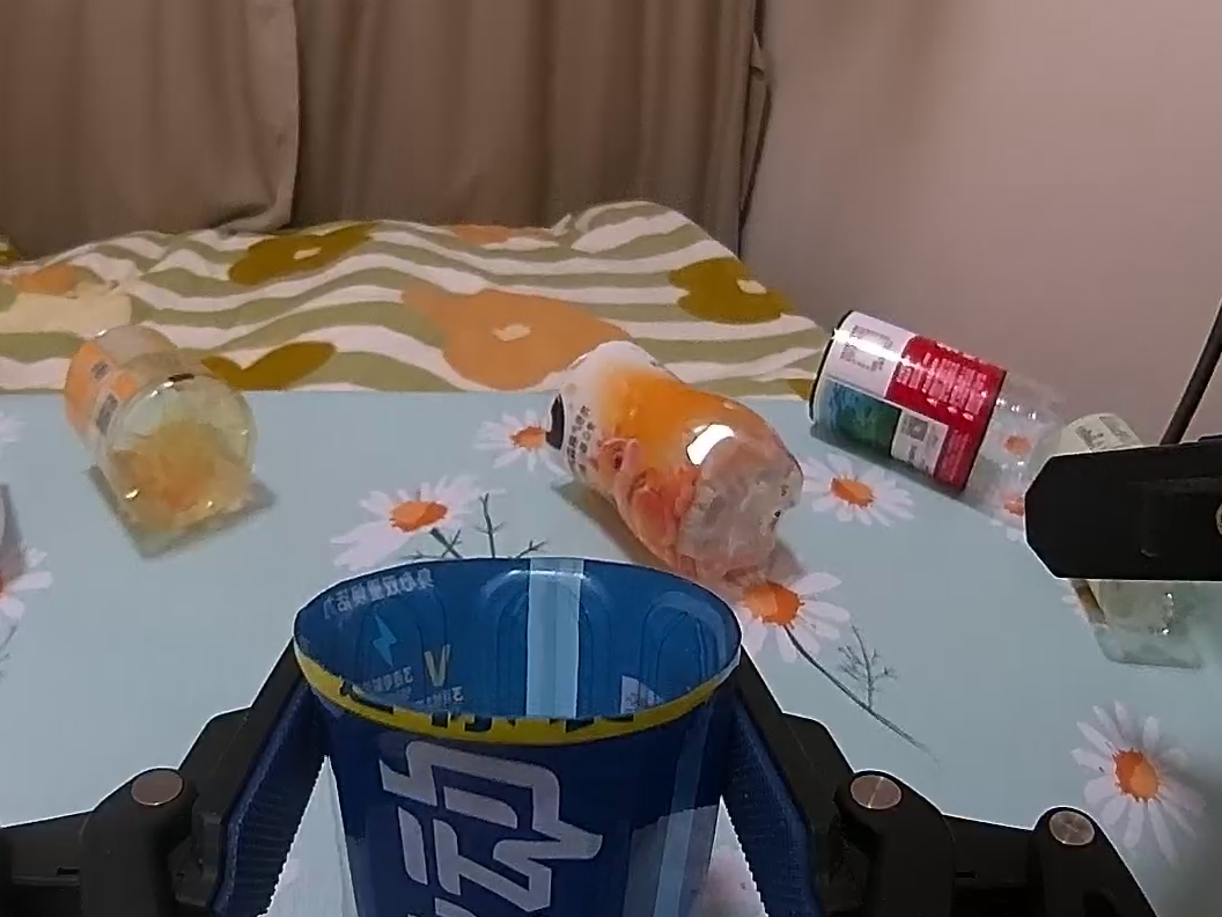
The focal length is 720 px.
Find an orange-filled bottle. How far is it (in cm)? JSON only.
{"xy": [696, 472], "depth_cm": 21.6}
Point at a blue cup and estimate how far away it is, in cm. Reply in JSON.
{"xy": [586, 770], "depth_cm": 7.2}
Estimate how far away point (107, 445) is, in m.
0.22
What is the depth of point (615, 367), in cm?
25.8
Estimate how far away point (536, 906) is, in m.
0.08
